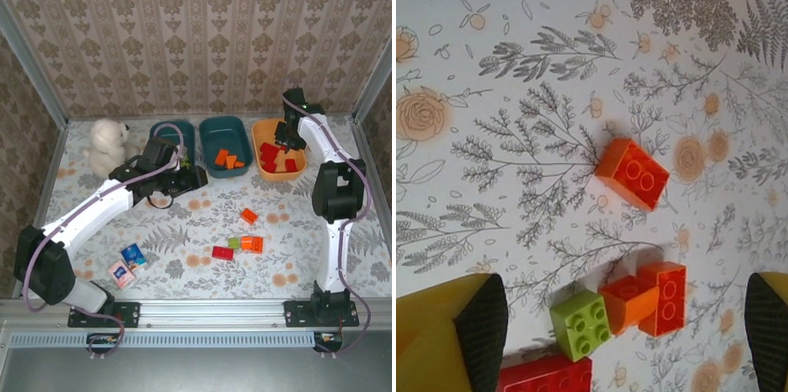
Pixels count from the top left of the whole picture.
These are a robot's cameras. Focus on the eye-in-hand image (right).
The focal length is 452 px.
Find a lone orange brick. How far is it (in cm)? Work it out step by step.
Location: (631, 172)
Edges: (604, 151), (661, 194)
Apparent size = sqrt((661 - 604)^2 + (194 - 151)^2) = 71 px
True size: about 5.3 cm
Depth = focal length * true size / apparent size = 452 * 5.3 / 71 = 33.7 cm
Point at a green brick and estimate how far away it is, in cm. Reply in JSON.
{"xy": [581, 322], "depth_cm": 28.8}
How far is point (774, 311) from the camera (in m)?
0.078
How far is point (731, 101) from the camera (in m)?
0.421
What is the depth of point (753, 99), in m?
0.445
